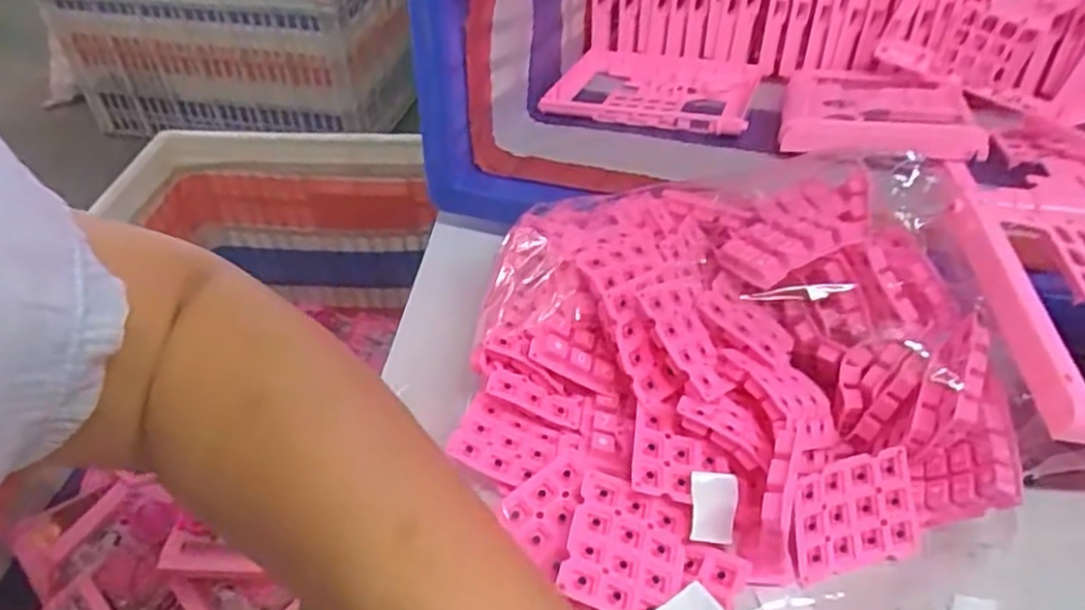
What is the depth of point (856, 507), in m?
0.33
